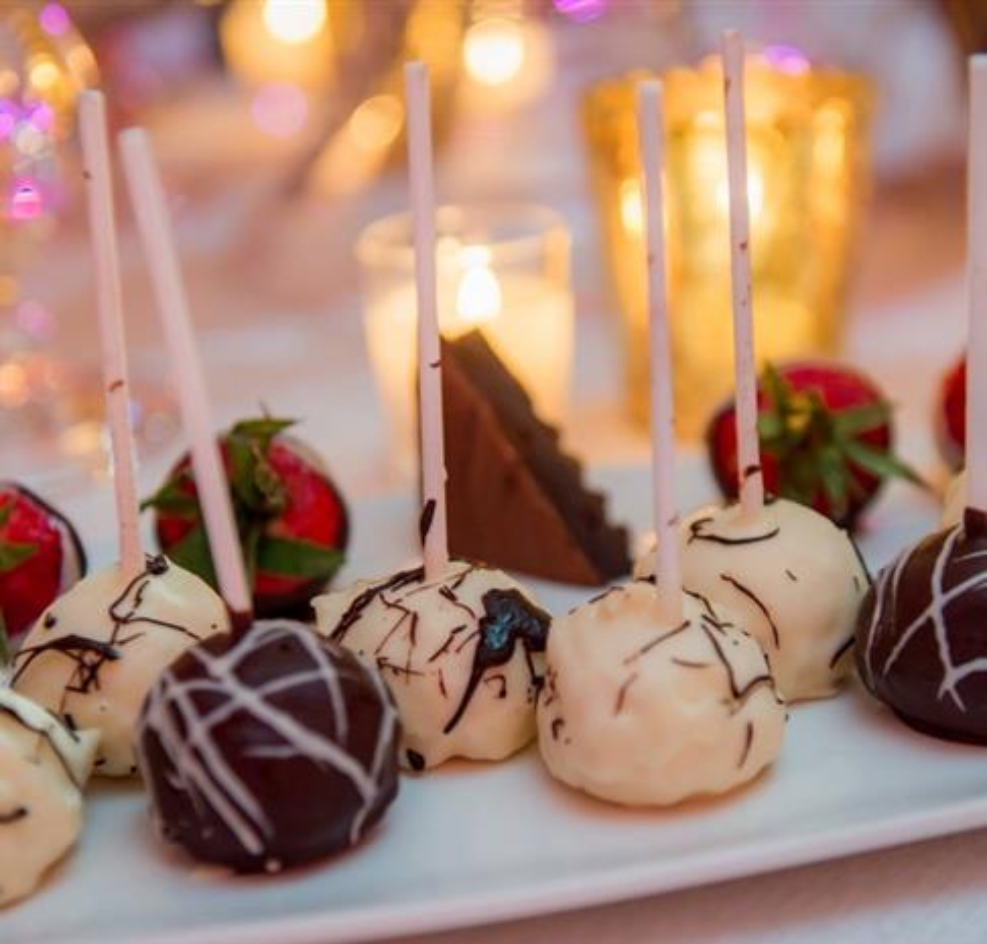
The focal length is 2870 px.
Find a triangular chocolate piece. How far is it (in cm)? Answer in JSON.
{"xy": [516, 480], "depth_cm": 57.9}
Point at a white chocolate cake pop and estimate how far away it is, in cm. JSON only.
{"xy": [656, 701], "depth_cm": 46.9}
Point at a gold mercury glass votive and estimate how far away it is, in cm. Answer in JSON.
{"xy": [697, 214], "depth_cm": 69.4}
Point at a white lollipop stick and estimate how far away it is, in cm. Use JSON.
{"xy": [659, 354], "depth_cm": 46.9}
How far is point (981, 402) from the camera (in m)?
0.48
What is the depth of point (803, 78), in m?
0.69
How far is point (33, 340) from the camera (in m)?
0.73
